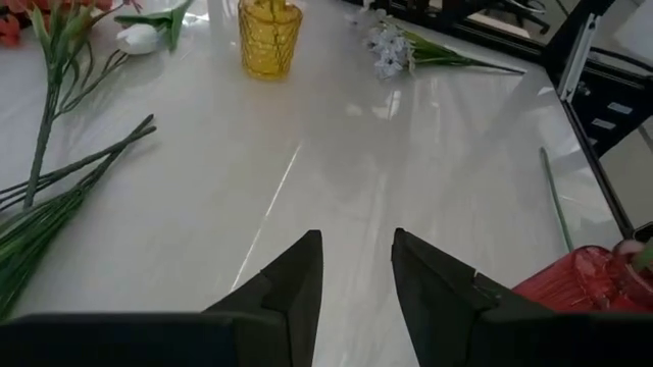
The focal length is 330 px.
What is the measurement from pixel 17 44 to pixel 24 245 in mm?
276

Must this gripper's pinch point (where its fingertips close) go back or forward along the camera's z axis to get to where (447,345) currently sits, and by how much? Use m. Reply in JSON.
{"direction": "back", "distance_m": 0.042}

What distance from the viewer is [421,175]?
1.189 ft

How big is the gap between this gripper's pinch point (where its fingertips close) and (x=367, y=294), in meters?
0.166

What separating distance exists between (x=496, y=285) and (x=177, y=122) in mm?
336

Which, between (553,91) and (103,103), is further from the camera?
(553,91)

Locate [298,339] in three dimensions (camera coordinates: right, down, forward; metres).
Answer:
(-0.006, 0.031, 0.066)

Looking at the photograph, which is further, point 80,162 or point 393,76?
point 393,76

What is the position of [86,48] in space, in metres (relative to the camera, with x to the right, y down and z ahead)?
(-0.272, -0.155, 0.366)

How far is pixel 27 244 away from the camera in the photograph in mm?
215

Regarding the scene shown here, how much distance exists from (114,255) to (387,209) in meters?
0.228

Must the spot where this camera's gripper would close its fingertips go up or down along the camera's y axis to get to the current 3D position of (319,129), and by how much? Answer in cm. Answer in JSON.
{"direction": "up", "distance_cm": 8.3}

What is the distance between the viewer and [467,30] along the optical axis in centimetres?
61.9

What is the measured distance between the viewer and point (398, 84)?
473 millimetres

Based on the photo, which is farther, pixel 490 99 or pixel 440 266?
pixel 490 99

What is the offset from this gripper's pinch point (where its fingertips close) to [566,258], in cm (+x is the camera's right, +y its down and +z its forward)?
(12.0, 2.0, 7.0)

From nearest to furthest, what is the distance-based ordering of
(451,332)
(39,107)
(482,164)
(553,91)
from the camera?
(451,332) < (39,107) < (482,164) < (553,91)

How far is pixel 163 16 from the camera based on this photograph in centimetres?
41.7

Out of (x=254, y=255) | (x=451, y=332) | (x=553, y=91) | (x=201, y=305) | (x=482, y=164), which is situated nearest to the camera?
(x=451, y=332)

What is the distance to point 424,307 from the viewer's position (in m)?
0.079

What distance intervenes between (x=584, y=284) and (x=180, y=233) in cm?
26.3

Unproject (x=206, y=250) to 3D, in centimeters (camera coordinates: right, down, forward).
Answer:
(-9.5, 4.9, 25.4)

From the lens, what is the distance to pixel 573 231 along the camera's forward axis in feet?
1.177

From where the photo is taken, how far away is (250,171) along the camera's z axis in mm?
313

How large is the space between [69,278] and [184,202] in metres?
0.091

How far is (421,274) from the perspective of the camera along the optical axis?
0.080 meters

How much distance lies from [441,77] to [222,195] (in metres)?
0.392
